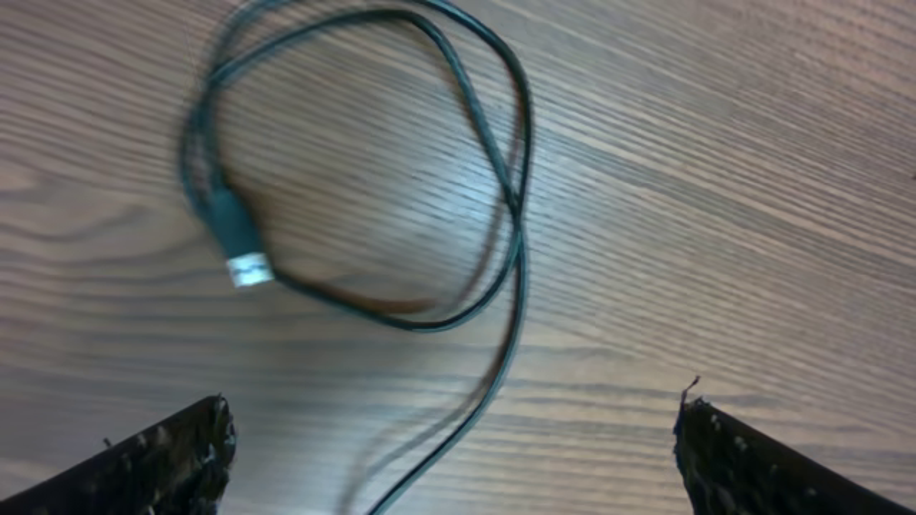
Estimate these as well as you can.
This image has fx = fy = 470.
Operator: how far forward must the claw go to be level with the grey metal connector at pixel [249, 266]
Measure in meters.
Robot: 0.107 meters ahead.
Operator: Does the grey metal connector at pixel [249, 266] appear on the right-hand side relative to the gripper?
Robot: no
